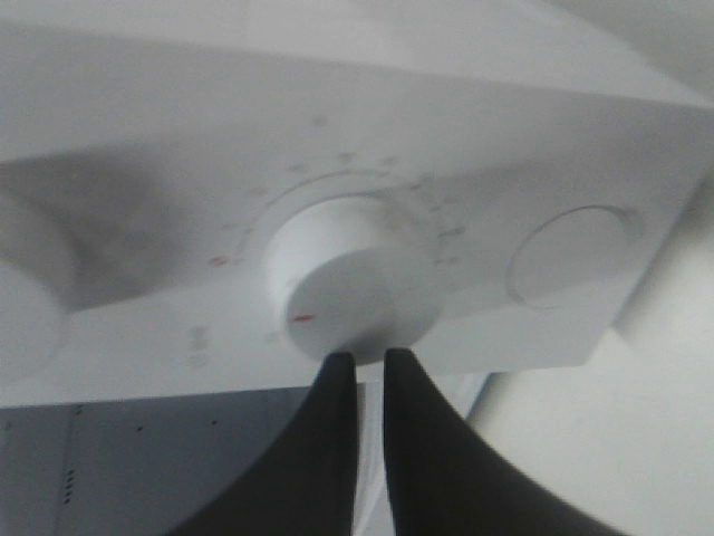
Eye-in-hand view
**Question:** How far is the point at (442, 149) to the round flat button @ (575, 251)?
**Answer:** about 5.4 cm

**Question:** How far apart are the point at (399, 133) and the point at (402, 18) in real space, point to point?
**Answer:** about 4.1 cm

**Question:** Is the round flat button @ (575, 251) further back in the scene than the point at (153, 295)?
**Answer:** yes

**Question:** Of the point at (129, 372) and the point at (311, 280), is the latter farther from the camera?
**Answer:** no

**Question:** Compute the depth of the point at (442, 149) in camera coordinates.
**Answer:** about 11.6 cm

